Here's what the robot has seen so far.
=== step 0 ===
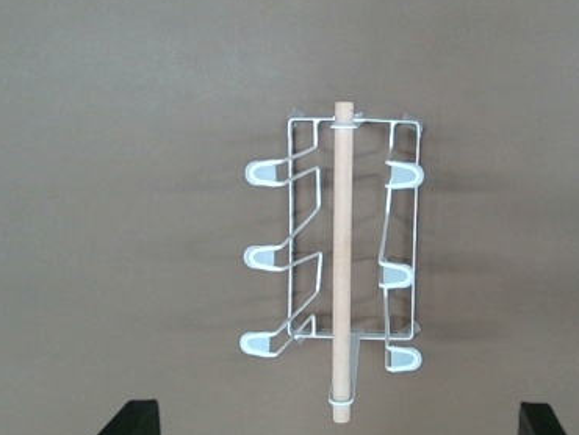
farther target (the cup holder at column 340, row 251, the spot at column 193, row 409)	the spot at column 193, row 409
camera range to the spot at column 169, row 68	63 centimeters
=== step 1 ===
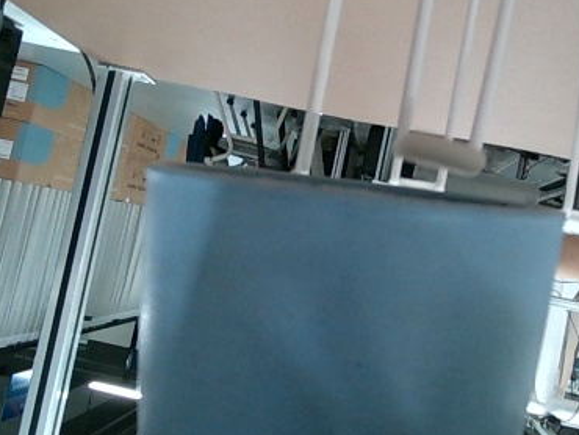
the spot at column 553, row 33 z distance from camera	42 centimeters
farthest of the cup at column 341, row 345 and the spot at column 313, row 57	the spot at column 313, row 57
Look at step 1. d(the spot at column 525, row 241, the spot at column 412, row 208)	2 centimeters
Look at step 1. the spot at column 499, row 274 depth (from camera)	9 centimeters
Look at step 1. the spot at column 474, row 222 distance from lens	9 centimeters
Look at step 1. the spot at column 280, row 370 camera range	9 centimeters
